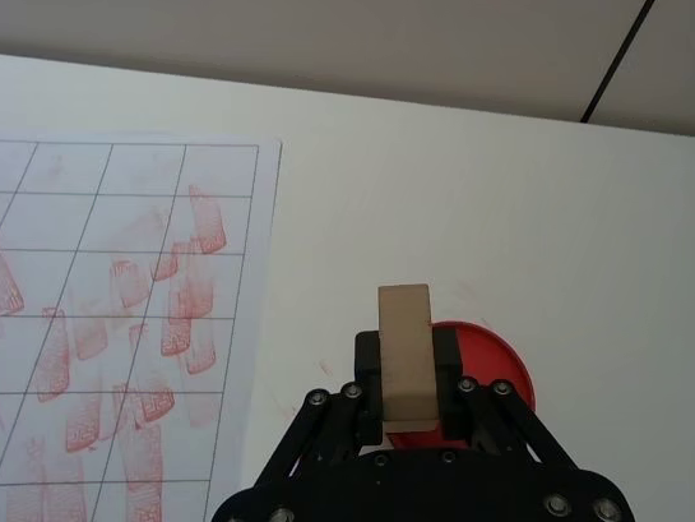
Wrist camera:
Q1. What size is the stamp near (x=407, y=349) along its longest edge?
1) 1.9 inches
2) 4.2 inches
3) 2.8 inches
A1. 1

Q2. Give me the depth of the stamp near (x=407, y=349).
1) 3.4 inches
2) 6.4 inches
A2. 2

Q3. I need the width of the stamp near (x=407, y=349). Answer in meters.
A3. 0.017 meters

